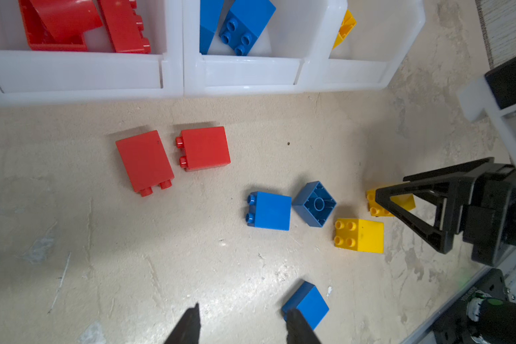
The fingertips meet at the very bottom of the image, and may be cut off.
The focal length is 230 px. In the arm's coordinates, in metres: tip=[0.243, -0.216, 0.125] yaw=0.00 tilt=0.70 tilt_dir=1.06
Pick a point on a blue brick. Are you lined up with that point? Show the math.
Blue brick: pixel (314, 204)
Going straight down, the gripper lands at: (193, 272)
Error right in the image ≈ 0.116 m
Error up in the image ≈ 0.058 m
Image right, in the arm's axes = (cos(yaw), sin(yaw)) = (cos(0.00), sin(0.00)) = (1.000, 0.000)
Image up, in the arm's axes = (-sin(yaw), cos(yaw)) = (0.000, 1.000)
Move = error right × image right + error up × image up = 0.116 × (1.000, 0.000) + 0.058 × (0.000, 1.000) = (0.116, 0.058) m
Goal = tip + move = (0.243, -0.216) + (0.116, 0.058) = (0.359, -0.158) m
Distance to move = √(0.116² + 0.058²) = 0.130 m
Lined up (within 0.02 m)? 0.130 ≥ 0.02, so no
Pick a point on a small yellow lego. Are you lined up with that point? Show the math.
Small yellow lego: pixel (359, 234)
Going straight down, the gripper lands at: (193, 272)
Error right in the image ≈ 0.166 m
Error up in the image ≈ 0.028 m
Image right, in the arm's axes = (cos(yaw), sin(yaw)) = (cos(0.00), sin(0.00)) = (1.000, 0.000)
Image up, in the arm's axes = (-sin(yaw), cos(yaw)) = (0.000, 1.000)
Move = error right × image right + error up × image up = 0.166 × (1.000, 0.000) + 0.028 × (0.000, 1.000) = (0.166, 0.028) m
Goal = tip + move = (0.243, -0.216) + (0.166, 0.028) = (0.409, -0.188) m
Distance to move = √(0.166² + 0.028²) = 0.168 m
Lined up (within 0.02 m)? 0.168 ≥ 0.02, so no
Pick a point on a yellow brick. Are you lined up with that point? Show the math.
Yellow brick: pixel (377, 209)
Going straight down, the gripper lands at: (193, 272)
Error right in the image ≈ 0.215 m
Error up in the image ≈ 0.055 m
Image right, in the arm's axes = (cos(yaw), sin(yaw)) = (cos(0.00), sin(0.00)) = (1.000, 0.000)
Image up, in the arm's axes = (-sin(yaw), cos(yaw)) = (0.000, 1.000)
Move = error right × image right + error up × image up = 0.215 × (1.000, 0.000) + 0.055 × (0.000, 1.000) = (0.215, 0.055) m
Goal = tip + move = (0.243, -0.216) + (0.215, 0.055) = (0.458, -0.161) m
Distance to move = √(0.215² + 0.055²) = 0.222 m
Lined up (within 0.02 m)? 0.222 ≥ 0.02, so no
